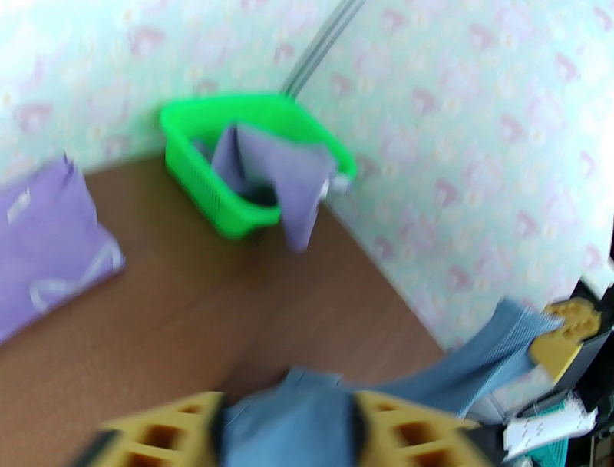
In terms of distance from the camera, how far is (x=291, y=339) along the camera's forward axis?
445 mm

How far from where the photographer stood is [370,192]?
699mm

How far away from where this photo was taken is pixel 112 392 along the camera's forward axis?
0.275m

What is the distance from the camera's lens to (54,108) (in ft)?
1.016

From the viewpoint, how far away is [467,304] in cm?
64.5

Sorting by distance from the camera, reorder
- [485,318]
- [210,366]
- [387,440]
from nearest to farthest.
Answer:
[387,440]
[210,366]
[485,318]

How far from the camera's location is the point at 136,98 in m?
0.424

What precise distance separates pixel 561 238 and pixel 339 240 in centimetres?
48.5

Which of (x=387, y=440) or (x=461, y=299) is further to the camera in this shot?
(x=461, y=299)

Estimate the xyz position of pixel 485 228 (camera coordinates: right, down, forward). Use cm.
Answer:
(39.3, -2.8, 57.5)

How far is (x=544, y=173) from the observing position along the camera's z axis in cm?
46.4

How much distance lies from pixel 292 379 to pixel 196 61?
0.501m

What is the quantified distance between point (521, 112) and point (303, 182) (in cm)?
45.4

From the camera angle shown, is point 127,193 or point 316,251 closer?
point 127,193

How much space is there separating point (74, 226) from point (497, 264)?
2.445 ft

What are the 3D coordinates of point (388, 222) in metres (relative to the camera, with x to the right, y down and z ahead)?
(0.210, -0.044, 0.698)

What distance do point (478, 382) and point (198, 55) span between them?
0.547 metres

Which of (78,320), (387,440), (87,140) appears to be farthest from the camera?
(87,140)

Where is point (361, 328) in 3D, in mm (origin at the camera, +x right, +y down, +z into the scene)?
(115, 147, 532)

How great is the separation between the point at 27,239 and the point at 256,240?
13.90 inches

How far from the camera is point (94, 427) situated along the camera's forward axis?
23.9cm

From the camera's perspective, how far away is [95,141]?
0.425 meters
